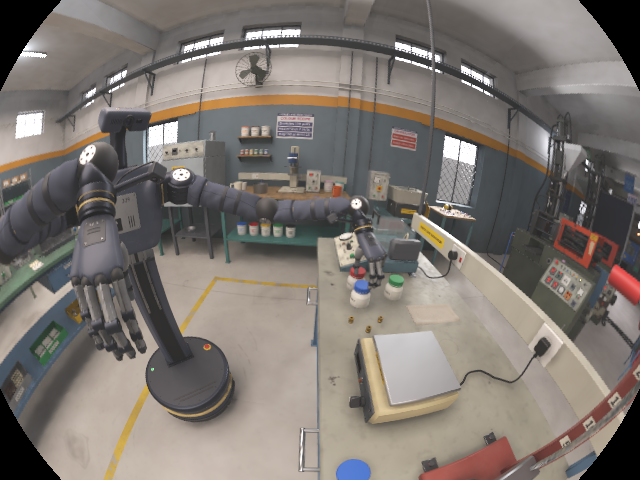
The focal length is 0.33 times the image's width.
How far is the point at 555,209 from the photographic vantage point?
1.51 m

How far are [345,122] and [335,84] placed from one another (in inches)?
23.35

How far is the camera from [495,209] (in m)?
3.04

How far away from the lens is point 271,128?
2.59m

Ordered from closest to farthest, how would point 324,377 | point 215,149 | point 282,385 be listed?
point 324,377
point 282,385
point 215,149

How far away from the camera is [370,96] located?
7.932 feet

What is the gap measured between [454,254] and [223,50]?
351.6 cm

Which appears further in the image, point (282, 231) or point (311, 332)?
point (282, 231)

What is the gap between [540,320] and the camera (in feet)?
0.98

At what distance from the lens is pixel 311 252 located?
297.4 centimetres

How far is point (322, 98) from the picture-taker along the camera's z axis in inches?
95.92

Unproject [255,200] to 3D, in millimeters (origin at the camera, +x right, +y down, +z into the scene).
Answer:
(-221, -135, 697)

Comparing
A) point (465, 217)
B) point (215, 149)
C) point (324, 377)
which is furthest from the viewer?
point (465, 217)

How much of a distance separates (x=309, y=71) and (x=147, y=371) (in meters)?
3.51

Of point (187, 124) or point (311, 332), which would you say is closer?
point (311, 332)

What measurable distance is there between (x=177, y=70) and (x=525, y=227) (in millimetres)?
7399

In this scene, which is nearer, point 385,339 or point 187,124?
point 385,339

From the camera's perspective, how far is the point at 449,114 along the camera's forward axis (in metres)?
2.46

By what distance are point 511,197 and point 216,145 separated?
505.3 centimetres

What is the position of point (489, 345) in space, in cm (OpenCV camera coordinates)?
(53.1, 33.0, 45.7)

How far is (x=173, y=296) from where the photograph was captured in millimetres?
1751

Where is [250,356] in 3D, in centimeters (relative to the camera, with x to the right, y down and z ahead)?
(-49.7, 83.3, 130.8)

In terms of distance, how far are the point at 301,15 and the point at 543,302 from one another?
4.89 meters
